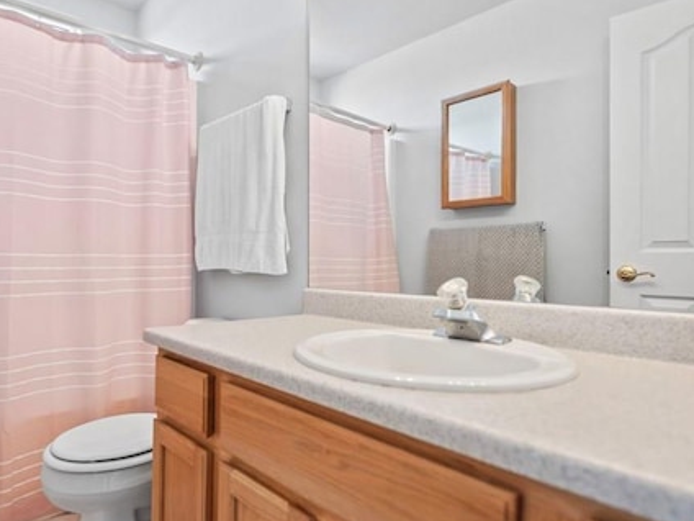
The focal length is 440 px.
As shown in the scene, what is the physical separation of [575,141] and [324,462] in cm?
84

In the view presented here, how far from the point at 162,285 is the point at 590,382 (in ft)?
5.47

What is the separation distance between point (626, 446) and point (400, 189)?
0.92 metres

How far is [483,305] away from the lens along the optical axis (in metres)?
1.12

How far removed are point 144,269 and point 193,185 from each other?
451 mm

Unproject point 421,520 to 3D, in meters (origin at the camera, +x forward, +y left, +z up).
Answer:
(0.58, -0.09, -0.33)

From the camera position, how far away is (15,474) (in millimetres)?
1522

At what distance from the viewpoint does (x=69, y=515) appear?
65.4 inches

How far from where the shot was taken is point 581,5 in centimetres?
101

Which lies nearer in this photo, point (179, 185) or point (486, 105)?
point (486, 105)

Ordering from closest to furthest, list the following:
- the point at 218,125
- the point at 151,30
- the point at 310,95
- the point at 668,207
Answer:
the point at 668,207 < the point at 310,95 < the point at 218,125 < the point at 151,30

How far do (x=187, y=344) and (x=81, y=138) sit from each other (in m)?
1.25

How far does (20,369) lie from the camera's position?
5.01 feet

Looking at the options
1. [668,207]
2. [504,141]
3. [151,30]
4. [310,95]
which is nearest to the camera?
[668,207]

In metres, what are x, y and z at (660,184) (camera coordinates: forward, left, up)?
(0.92, -0.58, 0.15)

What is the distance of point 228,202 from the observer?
1.76m

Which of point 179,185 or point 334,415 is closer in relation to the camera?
point 334,415

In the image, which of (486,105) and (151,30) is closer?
(486,105)

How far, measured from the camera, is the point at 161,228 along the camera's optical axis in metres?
1.89

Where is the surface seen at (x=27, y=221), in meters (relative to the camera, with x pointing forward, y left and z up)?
(1.55, 1.22, 0.15)

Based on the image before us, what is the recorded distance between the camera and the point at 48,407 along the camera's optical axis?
160 cm

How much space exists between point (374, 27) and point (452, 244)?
2.31 feet

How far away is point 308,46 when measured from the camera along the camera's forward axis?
152 cm
